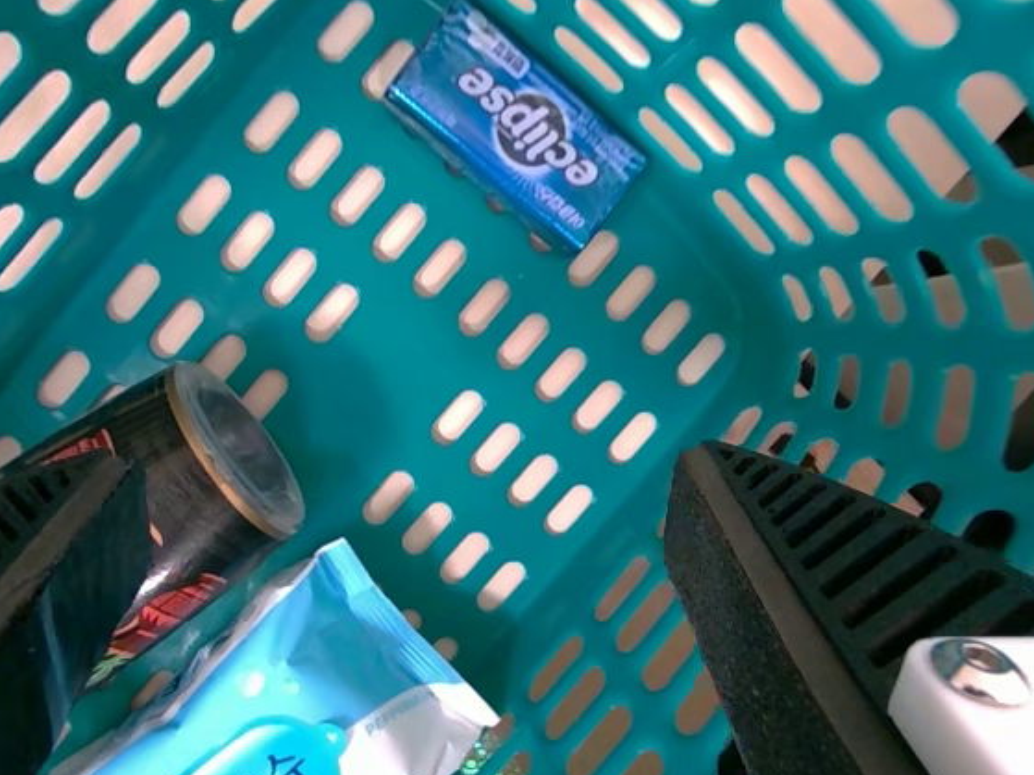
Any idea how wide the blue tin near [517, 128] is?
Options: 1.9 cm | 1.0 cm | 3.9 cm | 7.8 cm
3.9 cm
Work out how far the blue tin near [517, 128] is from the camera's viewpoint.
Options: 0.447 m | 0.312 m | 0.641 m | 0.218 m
0.218 m
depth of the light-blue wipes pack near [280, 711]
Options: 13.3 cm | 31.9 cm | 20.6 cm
20.6 cm
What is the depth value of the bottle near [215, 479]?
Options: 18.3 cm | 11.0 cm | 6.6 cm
18.3 cm
